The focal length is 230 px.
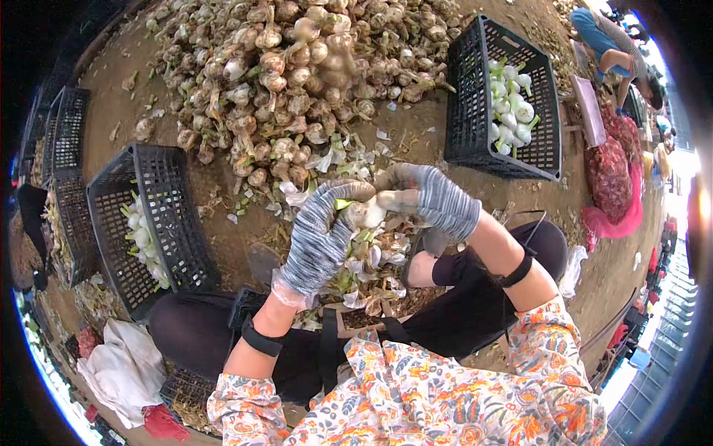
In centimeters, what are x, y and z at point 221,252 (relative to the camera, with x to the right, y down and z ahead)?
(-40.5, 8.0, 60.0)

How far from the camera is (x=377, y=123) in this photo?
59.0 centimetres

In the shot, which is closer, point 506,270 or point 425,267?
point 506,270

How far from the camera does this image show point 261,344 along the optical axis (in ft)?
0.778

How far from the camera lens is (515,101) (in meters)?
0.490

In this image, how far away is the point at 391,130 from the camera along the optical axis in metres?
0.597

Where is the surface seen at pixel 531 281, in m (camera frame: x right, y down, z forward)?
(0.242, 0.076, 0.237)

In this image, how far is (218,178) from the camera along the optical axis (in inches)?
22.68

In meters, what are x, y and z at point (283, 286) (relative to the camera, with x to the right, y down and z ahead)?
(-0.079, 0.066, 0.235)

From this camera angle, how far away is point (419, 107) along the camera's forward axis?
59.0cm

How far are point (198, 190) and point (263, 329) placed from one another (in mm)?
535

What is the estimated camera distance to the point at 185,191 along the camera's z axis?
536 millimetres

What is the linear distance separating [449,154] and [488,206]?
22.6cm

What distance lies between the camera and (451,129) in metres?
0.586

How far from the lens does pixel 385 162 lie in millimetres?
608

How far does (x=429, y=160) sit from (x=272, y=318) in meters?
0.575

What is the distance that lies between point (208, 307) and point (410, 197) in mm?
343

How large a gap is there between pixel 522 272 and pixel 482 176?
1.635ft

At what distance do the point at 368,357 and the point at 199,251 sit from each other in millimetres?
552
